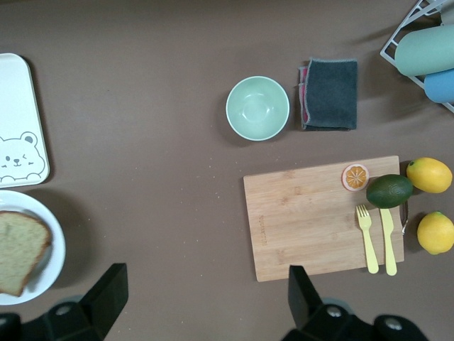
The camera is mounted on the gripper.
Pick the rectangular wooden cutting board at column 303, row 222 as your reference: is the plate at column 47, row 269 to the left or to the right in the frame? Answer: Left.
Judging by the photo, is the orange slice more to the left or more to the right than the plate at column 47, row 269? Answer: Right.
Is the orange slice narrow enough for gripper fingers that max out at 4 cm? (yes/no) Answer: No.
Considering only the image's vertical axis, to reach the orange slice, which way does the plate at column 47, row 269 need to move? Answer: Up.
